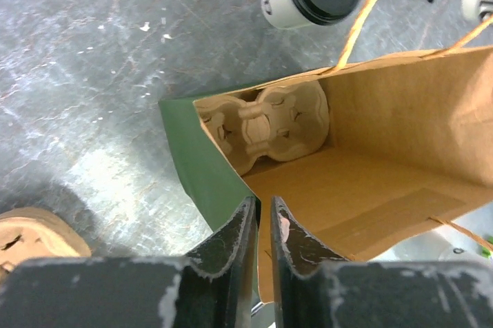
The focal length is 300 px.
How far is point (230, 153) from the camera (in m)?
0.388
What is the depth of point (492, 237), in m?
0.707
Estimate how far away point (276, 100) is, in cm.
39.5
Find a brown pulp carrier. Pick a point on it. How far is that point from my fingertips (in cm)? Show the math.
Where the fingertips would meet: at (262, 200), depth ≈ 14.9 cm
Brown pulp carrier: at (272, 125), depth ≈ 40.0 cm
Ahead = object depth - fingertip depth = 40.0 - 14.9 = 25.1 cm
Right of the fingertips ≈ 1.1 cm
Down from the fingertips ≈ -7.0 cm
Straight-line distance = sqrt(ahead^2 + right^2 + down^2) = sqrt(25.1^2 + 1.1^2 + (-7.0)^2) = 26.1 cm
